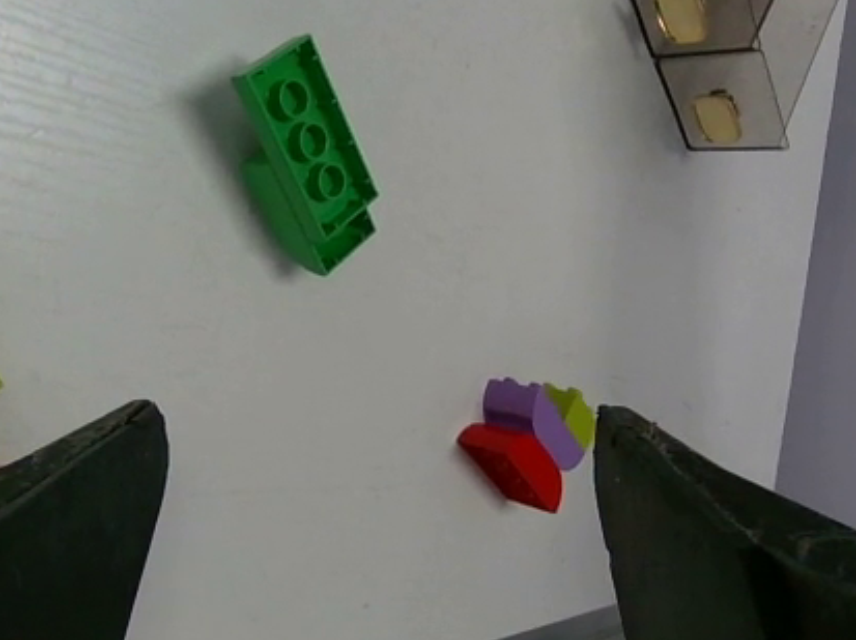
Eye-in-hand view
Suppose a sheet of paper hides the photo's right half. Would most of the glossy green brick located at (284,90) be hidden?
no
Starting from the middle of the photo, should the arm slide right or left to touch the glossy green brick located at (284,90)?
left
